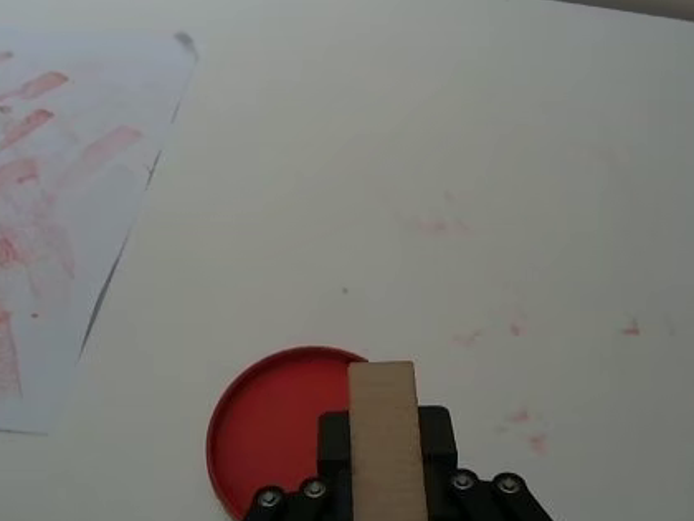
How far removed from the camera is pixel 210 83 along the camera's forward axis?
0.300 meters

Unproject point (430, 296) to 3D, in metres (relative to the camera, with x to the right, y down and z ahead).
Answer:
(0.032, 0.014, 0.245)

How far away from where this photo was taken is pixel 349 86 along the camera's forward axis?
30.2 cm

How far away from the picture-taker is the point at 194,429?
0.216 meters

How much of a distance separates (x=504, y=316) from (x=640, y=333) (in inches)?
2.04

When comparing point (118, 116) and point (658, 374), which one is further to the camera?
point (118, 116)

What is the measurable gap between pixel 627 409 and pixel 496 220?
88mm

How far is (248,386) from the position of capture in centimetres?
21.6

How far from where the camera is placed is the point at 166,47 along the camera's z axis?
31.2 cm

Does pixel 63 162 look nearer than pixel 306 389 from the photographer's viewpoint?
No

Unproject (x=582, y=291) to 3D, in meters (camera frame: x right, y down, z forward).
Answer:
(0.092, 0.012, 0.249)

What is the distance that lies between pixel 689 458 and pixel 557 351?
0.185ft

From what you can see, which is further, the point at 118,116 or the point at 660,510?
the point at 118,116

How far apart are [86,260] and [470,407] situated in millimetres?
152

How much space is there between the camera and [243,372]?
21.5 cm

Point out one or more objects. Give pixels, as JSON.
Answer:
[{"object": "stamp", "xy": [382, 457]}]

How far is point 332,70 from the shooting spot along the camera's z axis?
30.7cm

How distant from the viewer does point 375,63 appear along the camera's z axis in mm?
312
